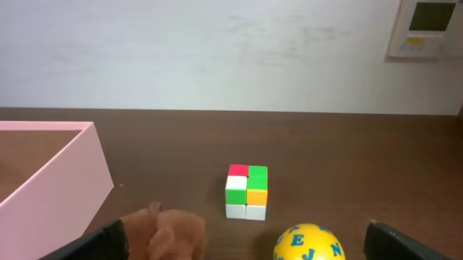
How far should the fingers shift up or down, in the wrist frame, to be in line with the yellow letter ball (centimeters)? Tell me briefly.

10.3cm down in the tool frame.

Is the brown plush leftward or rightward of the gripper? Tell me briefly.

For the brown plush, it's left.

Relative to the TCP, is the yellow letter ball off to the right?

Yes.

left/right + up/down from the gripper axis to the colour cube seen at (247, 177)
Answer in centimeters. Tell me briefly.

You'd move 0.4cm left and 9.9cm down.

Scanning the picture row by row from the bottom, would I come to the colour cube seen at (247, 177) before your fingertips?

No.

